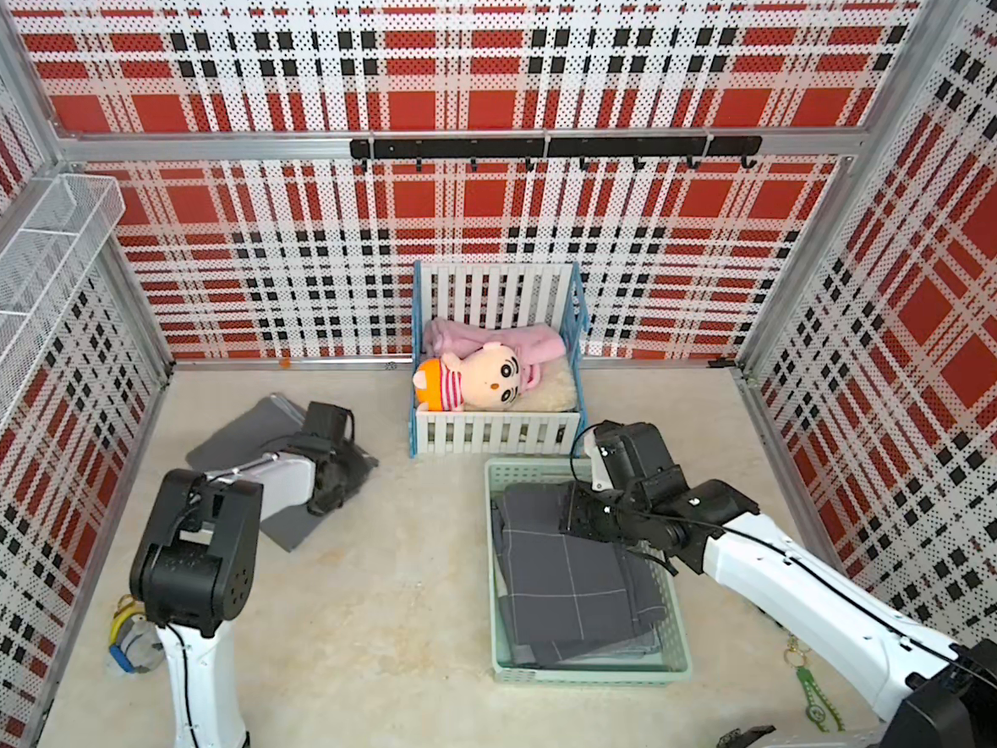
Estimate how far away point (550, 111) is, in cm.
90.1
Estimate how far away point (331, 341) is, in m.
1.27
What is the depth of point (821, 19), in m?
0.81
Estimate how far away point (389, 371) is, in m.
1.25
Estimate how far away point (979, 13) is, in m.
0.76
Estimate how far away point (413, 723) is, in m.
0.82
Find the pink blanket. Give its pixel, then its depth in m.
(441, 338), 1.077 m
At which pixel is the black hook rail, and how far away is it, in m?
(528, 149), 0.901 m
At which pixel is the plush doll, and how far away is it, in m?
(492, 376), 1.016 m
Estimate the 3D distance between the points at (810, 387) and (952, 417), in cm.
29.9
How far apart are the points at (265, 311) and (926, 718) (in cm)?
110.9
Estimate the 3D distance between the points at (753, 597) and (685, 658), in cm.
29.9
